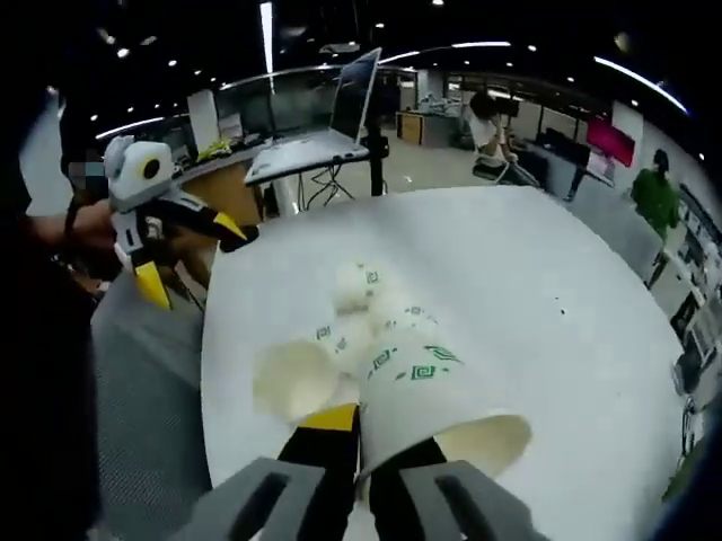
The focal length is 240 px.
Question: From where this photo was taken, how far away is the spot at pixel (304, 308) (centimeters)? Answer in a sentence.
Answer: Relative to the camera, the spot at pixel (304, 308) sits at a depth of 35.6 cm.

Question: Going by depth from the camera, is the spot at pixel (442, 147) the nearer one relative to the spot at pixel (269, 275)? (Y/N)
Answer: N

Question: camera-to-spot at pixel (494, 195) minus camera-to-spot at pixel (368, 242) (centimeters)? Answer in a sentence.
Answer: Relative to the spot at pixel (368, 242), the spot at pixel (494, 195) is further back by 20.4 cm.

Question: What's the range from the camera to the spot at pixel (404, 130) (centimeters)? Answer in a sentence.
Answer: In camera coordinates, the spot at pixel (404, 130) has a depth of 393.8 cm.

Question: camera to the spot at pixel (410, 272) distance pls
Measure in centimeters. Answer in a sentence.
Answer: From the viewpoint of this photo, the spot at pixel (410, 272) is 40.6 cm away.

Question: In three-dimensional space, how far apart are the spot at pixel (304, 308) and the spot at pixel (442, 147) (centimeters)? Answer in a sentence.
Answer: The Euclidean distance from the spot at pixel (304, 308) to the spot at pixel (442, 147) measures 492.5 cm.

